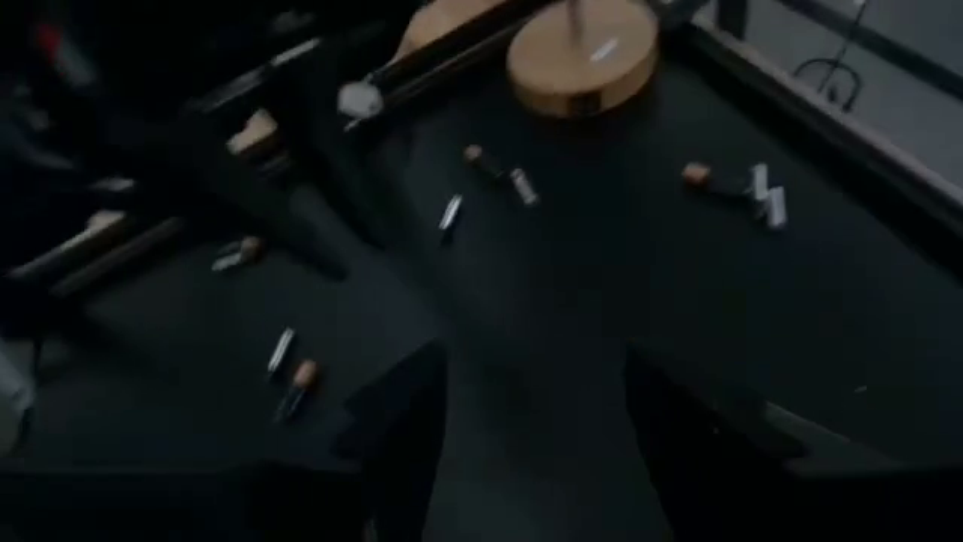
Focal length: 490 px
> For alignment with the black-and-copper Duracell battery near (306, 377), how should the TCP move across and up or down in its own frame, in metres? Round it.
left: 0.15 m / down: 0.16 m
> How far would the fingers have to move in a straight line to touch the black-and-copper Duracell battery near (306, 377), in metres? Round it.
0.33 m
